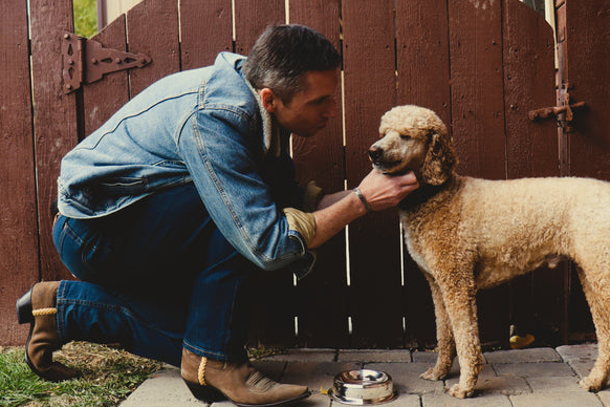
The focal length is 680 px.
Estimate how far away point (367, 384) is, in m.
2.87
